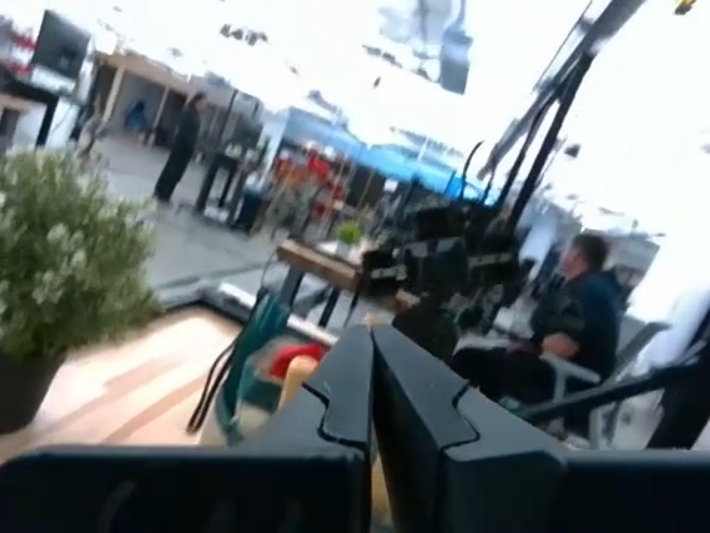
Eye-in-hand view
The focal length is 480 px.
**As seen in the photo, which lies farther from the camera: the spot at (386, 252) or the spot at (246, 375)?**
The spot at (386, 252)

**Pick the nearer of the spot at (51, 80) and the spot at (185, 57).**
The spot at (51, 80)

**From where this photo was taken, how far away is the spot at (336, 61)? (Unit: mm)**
~4293 millimeters

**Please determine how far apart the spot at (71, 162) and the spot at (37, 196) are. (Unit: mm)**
~51 millimeters

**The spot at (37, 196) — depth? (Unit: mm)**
~308 millimeters

